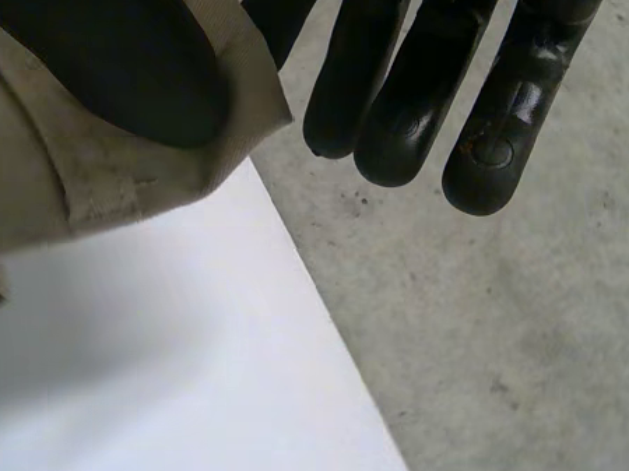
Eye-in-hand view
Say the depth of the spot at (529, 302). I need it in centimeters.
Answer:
The spot at (529, 302) sits about 49.0 centimeters away.
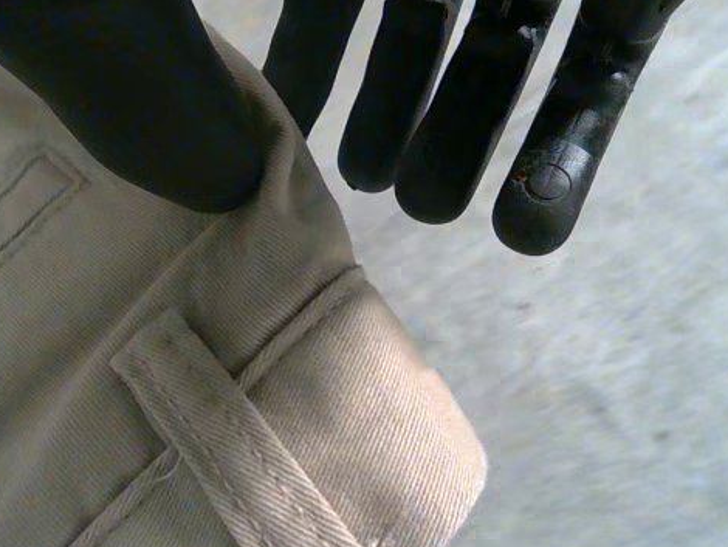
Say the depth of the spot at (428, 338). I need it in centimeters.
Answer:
The spot at (428, 338) sits about 66.6 centimeters away.
